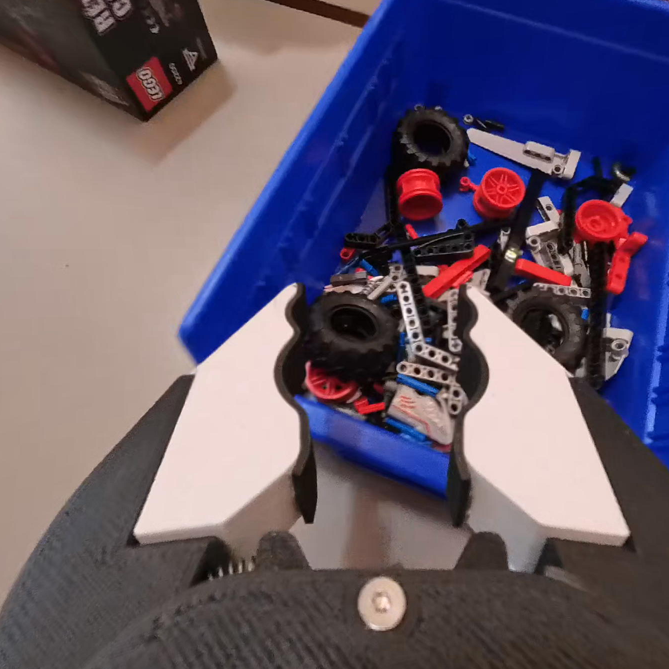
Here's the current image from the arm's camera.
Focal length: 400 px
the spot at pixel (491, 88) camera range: 11.2 inches
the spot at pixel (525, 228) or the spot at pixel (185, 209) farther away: the spot at pixel (185, 209)
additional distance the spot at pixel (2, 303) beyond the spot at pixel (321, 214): 2.4 inches
